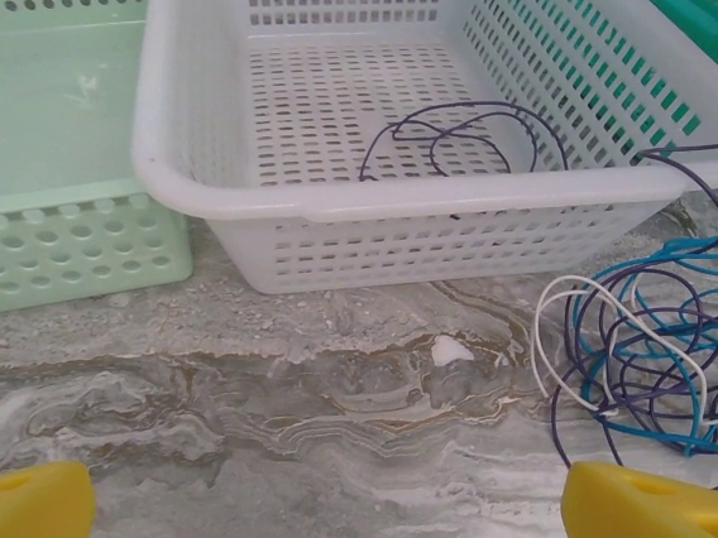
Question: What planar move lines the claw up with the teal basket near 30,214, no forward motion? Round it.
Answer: You'd go 5 inches to the left and 1 inch up.

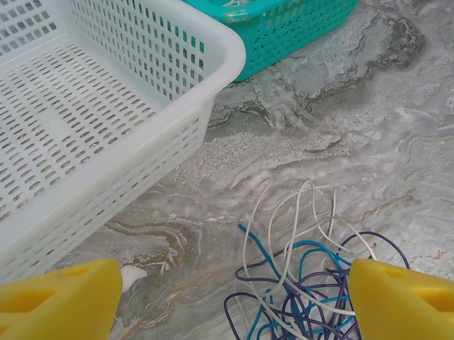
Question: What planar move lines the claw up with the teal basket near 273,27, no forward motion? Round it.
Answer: You'd go 1 inch to the right and 3 inches up.

